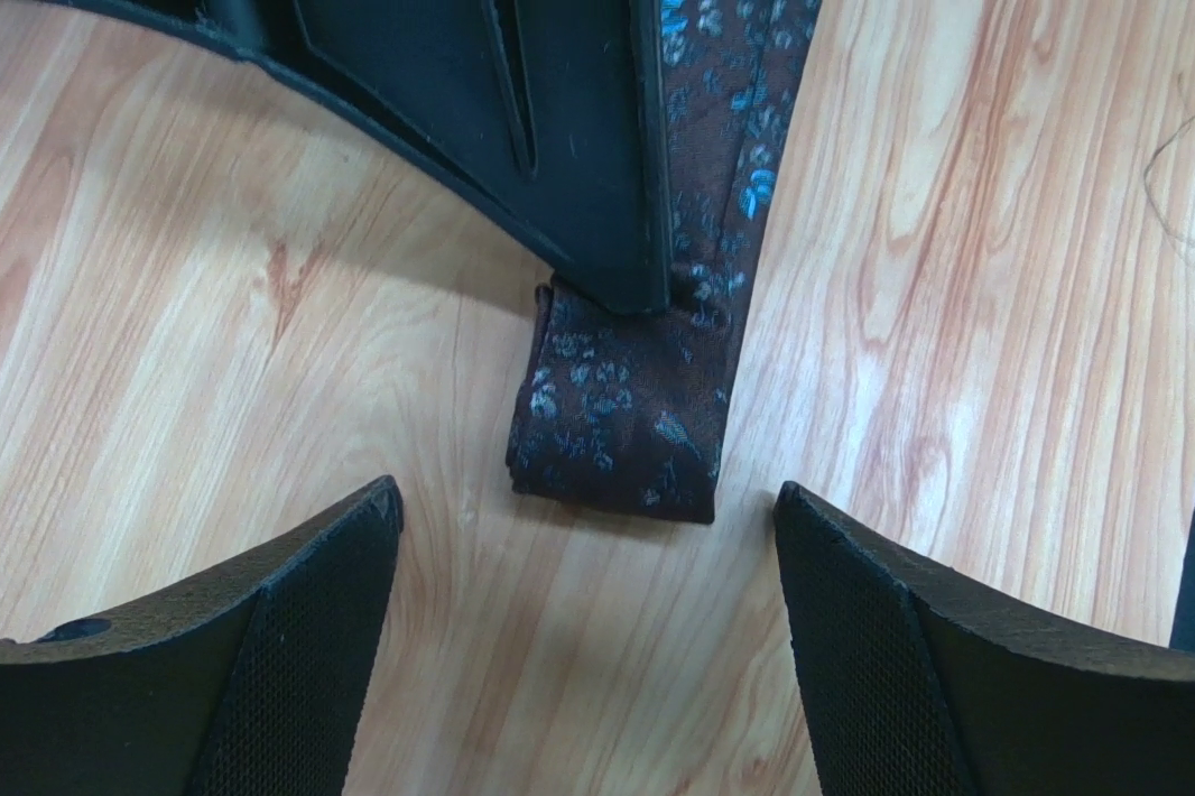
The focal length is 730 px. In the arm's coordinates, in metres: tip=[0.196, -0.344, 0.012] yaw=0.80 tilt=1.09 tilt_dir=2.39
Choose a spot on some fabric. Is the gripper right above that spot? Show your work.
Fabric: pixel (621, 401)
Going straight down, the gripper lands at: (586, 503)
Offset right in the picture ≈ 0.007 m
Offset up in the picture ≈ 0.017 m
Picture right, in the arm's axes = (cos(yaw), sin(yaw)) = (cos(0.80), sin(0.80)) = (0.697, 0.717)
Picture up, in the arm's axes = (-sin(yaw), cos(yaw)) = (-0.717, 0.697)
Move = offset right × picture right + offset up × picture up = 0.007 × (0.697, 0.717) + 0.017 × (-0.717, 0.697) = (-0.007, 0.017) m
Target = tip + move = (0.196, -0.344) + (-0.007, 0.017) = (0.189, -0.327) m
Length of the move = √((-0.007)² + 0.017²) = 0.018 m
Lined up (within 0.02 m)? 0.018 < 0.02, so yes
